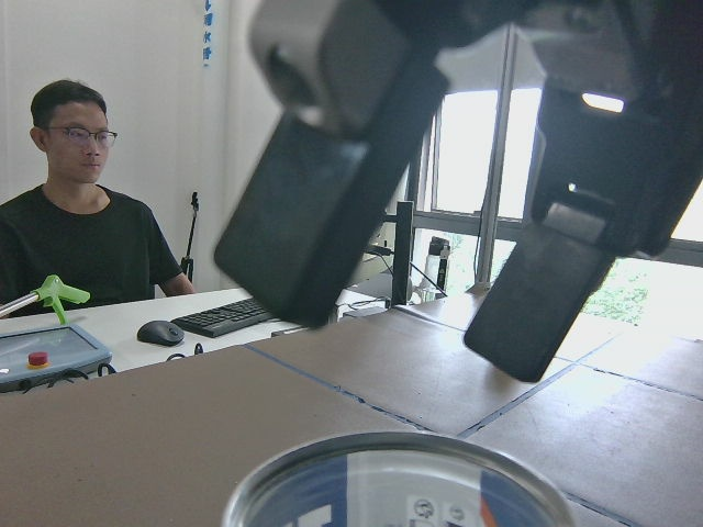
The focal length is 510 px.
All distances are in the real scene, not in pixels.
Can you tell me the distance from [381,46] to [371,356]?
758mm

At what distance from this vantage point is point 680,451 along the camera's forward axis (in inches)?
22.94

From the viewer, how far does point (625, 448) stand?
0.58 metres

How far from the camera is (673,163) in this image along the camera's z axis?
0.15m

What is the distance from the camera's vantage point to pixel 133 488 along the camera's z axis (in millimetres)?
447

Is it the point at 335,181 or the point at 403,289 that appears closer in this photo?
the point at 335,181

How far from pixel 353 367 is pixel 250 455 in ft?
0.92

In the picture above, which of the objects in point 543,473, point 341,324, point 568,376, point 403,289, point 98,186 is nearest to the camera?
point 543,473

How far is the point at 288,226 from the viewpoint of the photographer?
115 millimetres

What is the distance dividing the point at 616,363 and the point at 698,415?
0.649ft

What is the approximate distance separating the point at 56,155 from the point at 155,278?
45.1cm

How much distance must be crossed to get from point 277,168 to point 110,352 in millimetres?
963

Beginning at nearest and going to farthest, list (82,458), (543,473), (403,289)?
(82,458)
(543,473)
(403,289)

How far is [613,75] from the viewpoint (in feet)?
0.43

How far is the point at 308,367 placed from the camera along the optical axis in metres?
0.76

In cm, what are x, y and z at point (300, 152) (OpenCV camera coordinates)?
(-1.1, -2.5, 11.1)

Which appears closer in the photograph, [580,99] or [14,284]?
[580,99]

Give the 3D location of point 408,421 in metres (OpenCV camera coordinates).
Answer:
(0.067, 0.186, 0.614)

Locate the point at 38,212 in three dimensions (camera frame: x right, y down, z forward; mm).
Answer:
(-846, -146, 1377)

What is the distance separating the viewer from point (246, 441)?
0.54 metres

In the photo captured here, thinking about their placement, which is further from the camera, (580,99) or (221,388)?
(221,388)

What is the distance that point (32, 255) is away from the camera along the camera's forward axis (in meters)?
1.34

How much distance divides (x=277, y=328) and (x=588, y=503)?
896 millimetres
